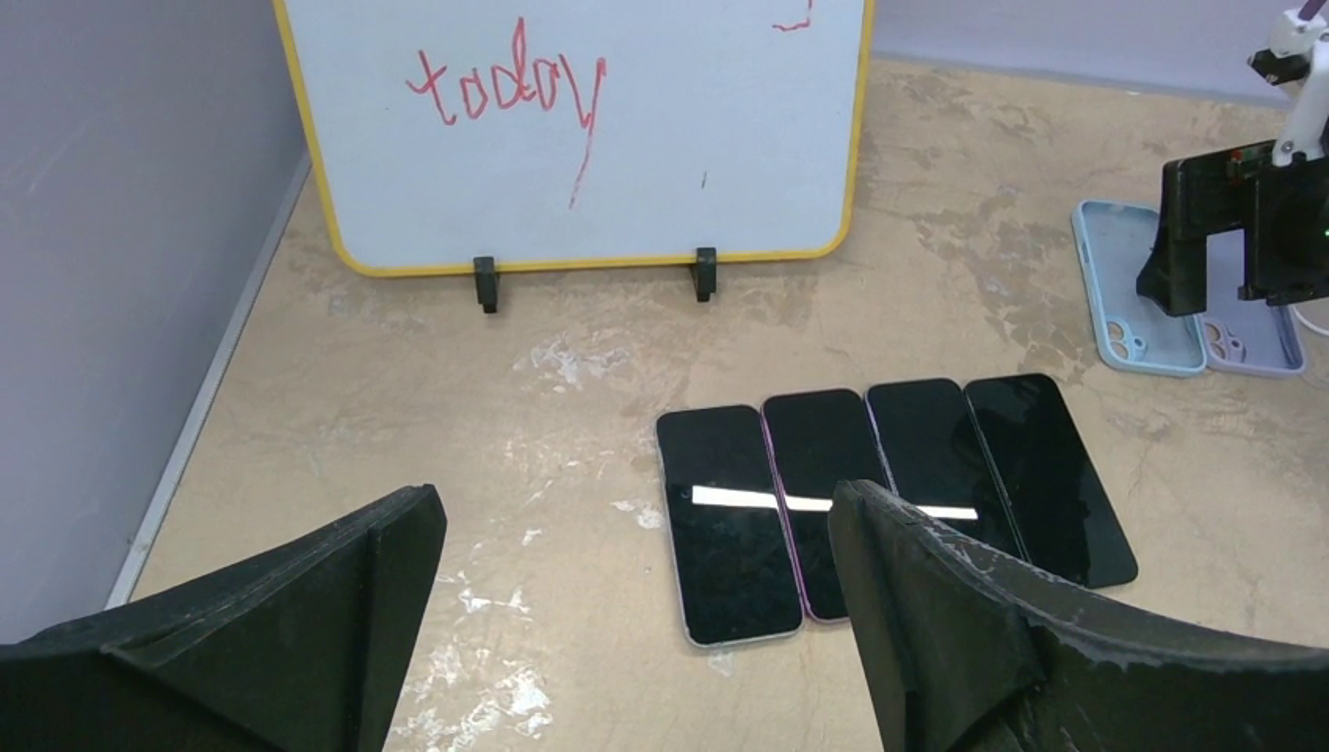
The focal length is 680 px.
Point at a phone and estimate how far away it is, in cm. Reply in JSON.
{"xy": [726, 528], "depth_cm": 40.8}
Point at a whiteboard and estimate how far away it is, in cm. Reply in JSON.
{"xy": [546, 133], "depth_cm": 41.9}
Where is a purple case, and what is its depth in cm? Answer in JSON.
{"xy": [1252, 337], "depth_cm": 50.1}
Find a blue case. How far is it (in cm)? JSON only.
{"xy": [1151, 343], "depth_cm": 49.3}
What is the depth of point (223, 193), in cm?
46.7
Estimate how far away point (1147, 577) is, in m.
0.421
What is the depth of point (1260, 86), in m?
0.626
